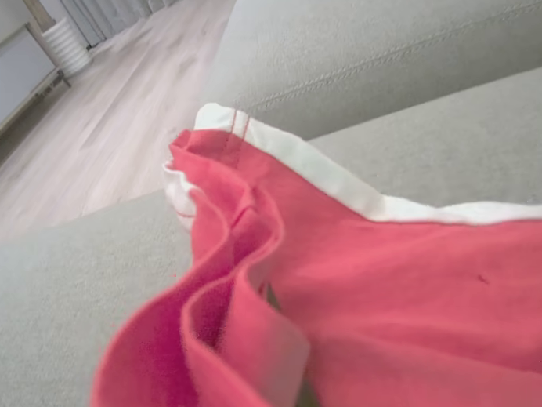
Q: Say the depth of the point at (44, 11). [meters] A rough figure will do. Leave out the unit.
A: 2.9
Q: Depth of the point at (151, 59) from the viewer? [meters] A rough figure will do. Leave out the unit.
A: 2.3
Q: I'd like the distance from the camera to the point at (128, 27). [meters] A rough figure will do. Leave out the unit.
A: 3.5
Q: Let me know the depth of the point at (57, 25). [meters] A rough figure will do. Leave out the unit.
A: 2.9
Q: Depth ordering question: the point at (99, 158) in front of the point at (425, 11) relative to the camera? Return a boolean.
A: false
